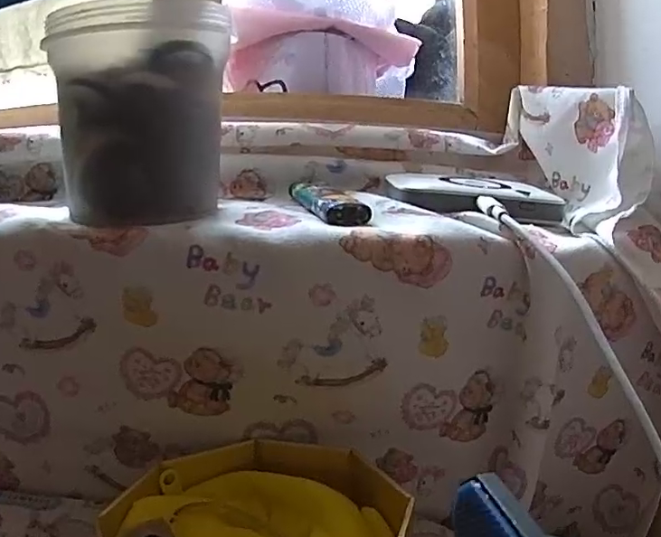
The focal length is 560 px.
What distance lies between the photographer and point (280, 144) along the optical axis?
327 mm

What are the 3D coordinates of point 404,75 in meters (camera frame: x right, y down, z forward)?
(0.069, -0.167, 0.460)

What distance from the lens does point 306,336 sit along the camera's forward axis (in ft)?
0.765

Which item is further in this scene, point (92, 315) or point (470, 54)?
point (470, 54)

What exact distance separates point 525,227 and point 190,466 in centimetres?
19.5

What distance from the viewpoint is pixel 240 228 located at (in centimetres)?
23.4

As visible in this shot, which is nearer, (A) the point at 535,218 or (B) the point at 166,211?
(B) the point at 166,211

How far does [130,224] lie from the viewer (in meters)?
0.234

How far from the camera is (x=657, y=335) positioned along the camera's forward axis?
0.866ft

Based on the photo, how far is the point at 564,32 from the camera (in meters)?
0.334

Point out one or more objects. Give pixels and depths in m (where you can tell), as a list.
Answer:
- lidded plastic jar (140, 114): 0.226 m
- white cable (575, 293)
- lighter (330, 202): 0.254 m

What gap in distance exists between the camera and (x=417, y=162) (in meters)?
0.340

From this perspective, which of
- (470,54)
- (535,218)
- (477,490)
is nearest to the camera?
(477,490)

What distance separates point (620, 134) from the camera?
0.265 m

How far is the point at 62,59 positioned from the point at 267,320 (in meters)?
0.149

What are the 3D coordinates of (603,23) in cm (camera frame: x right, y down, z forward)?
(19.6, -16.9, 32.4)

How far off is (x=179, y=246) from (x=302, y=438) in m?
0.107

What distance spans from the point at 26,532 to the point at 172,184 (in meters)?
0.182
